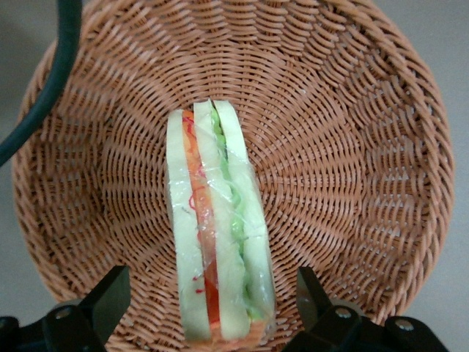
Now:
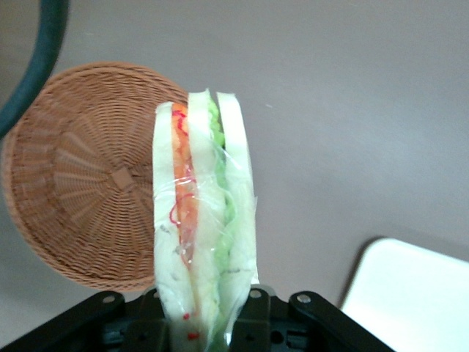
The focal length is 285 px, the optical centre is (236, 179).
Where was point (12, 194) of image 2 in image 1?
[28, 167]
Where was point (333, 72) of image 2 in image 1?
out of view
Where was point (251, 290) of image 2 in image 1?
on the gripper
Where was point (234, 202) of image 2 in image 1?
moved
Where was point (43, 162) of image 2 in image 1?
[95, 120]
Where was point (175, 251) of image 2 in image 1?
moved
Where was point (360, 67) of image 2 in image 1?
out of view
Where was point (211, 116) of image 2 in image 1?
moved
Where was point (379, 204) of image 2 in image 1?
out of view
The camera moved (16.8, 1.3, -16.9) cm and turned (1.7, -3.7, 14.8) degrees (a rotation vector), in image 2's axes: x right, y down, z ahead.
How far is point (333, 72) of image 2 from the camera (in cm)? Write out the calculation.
Same point in image 1: out of view, so can't triangulate
Depth by eye ≈ 37.3 cm
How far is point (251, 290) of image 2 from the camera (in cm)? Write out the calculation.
Same point in image 1: it moves with the camera, so can't triangulate
Depth by eye ≈ 11.9 cm
